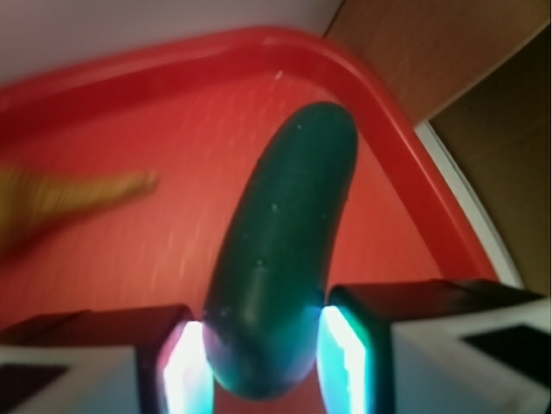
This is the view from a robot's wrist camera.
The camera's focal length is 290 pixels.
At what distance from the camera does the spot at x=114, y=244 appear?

About 4.4 in.

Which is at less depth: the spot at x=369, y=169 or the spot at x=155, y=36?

The spot at x=155, y=36.

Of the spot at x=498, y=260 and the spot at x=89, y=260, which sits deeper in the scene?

The spot at x=498, y=260.

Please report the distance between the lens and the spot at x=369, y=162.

About 6.0 in.

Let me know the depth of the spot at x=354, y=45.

About 5.9 in.

